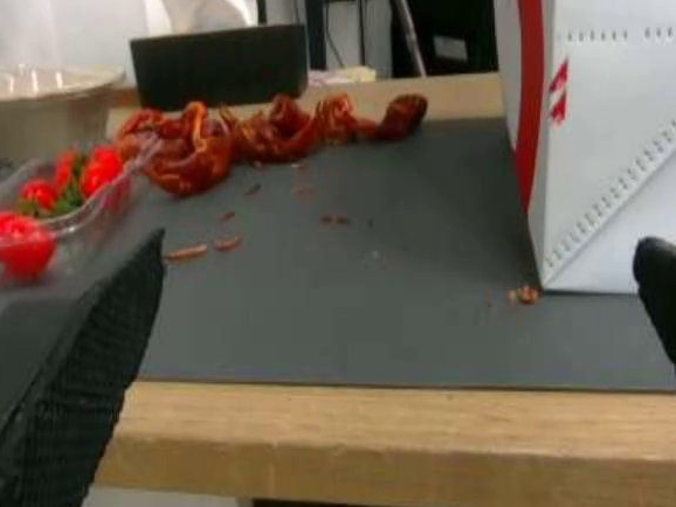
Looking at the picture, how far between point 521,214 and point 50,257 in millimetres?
309

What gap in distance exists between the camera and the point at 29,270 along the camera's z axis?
0.36 metres

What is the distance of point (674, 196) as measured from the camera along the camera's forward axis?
0.878 ft

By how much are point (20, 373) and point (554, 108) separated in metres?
0.25

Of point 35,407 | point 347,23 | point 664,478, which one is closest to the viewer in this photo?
point 35,407

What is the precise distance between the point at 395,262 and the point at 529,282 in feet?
0.26

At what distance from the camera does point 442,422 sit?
22.8cm

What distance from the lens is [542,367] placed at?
9.76 inches

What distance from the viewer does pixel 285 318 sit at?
12.05 inches

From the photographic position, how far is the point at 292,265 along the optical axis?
35.5cm

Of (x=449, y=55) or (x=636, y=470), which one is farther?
(x=449, y=55)

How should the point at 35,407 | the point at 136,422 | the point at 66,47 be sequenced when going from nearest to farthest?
1. the point at 35,407
2. the point at 136,422
3. the point at 66,47

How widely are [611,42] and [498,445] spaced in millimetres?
148

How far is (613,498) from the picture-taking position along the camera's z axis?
20.6 cm

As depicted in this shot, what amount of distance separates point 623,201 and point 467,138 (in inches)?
10.96

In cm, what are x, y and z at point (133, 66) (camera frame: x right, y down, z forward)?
(-28.1, -19.4, 77.7)

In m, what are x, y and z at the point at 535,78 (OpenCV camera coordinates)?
(0.104, -0.070, 0.295)

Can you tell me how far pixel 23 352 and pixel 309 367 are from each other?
0.19 metres

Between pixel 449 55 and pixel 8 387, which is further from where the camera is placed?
pixel 449 55

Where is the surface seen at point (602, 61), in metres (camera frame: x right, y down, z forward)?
(0.123, -0.067, 0.256)

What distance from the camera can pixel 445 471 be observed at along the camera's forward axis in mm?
218

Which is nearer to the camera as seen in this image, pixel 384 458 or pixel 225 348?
pixel 384 458

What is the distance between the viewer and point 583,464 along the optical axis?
0.675 ft
